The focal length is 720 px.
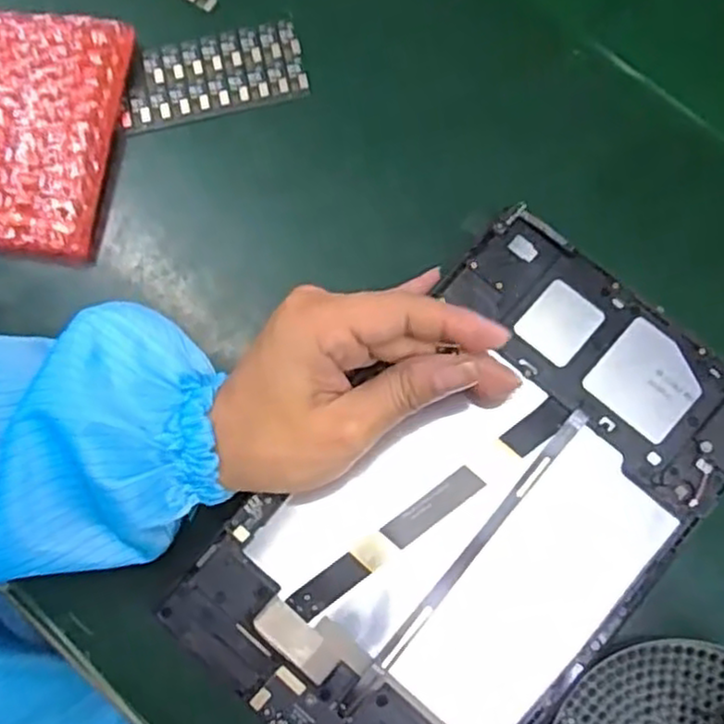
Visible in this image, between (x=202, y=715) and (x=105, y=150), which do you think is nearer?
(x=202, y=715)

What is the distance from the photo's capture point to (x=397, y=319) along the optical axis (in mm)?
265

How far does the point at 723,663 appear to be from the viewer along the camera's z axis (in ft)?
0.949

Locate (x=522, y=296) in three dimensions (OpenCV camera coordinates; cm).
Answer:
(7.0, -2.6, 32.3)

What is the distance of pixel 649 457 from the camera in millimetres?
300

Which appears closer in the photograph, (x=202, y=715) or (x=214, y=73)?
(x=202, y=715)

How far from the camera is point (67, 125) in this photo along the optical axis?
0.367m

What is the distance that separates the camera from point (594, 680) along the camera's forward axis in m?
0.291

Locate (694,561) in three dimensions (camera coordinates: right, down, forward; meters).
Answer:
(0.150, 0.091, 0.314)

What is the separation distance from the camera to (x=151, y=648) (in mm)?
310

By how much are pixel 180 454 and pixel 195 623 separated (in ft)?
0.242

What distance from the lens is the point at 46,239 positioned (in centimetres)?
35.1

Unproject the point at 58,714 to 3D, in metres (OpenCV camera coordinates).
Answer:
(-0.151, 0.176, 0.334)

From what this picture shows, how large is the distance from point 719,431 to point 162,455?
22.9cm

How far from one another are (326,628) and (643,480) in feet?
0.483

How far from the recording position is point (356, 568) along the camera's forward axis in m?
0.290

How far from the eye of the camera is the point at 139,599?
0.316 m

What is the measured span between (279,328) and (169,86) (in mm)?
186

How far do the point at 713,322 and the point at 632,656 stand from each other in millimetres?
161

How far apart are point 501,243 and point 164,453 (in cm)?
17.1
